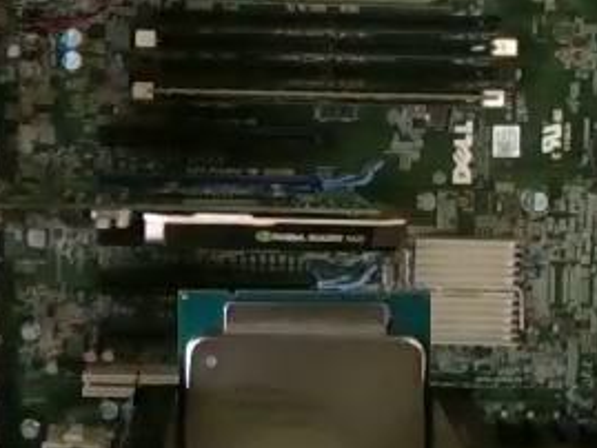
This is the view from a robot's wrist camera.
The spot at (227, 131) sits 14.2 inches from the camera.
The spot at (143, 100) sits 14.0 inches from the camera.
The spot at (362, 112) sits 14.4 inches from the camera.
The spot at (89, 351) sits 14.2 inches from the camera.
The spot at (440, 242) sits 14.6 inches from the camera.
